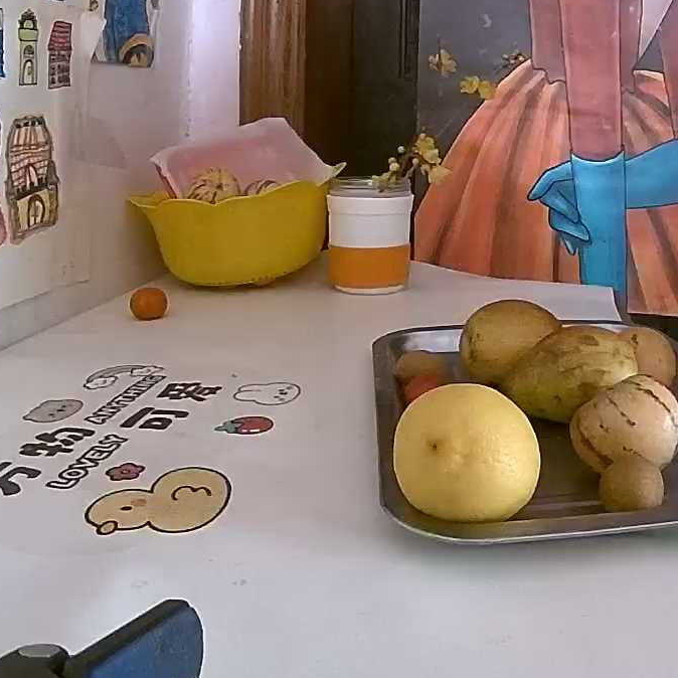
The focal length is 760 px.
[request] Suppose the larger tan fruit @ (467, 461) stays put and the small orange fruit @ (148, 302) gets nudged toward it. Seen from the camera, does the small orange fruit @ (148, 302) slide right or left?
[reply] right
[request] Moving leftward in the image from the larger tan fruit @ (467, 461), is the gripper heading toward or away from the small orange fruit @ (148, 302)?
[reply] toward
[request] Would the orange-and-white cup need a longer hook than the larger tan fruit @ (467, 461) to pull it in to the camera?
[reply] yes
[request] If this photo were converted to a disparity image with closer points shown lighter, which would be darker, the orange-and-white cup or the larger tan fruit @ (467, 461)?
[reply] the orange-and-white cup
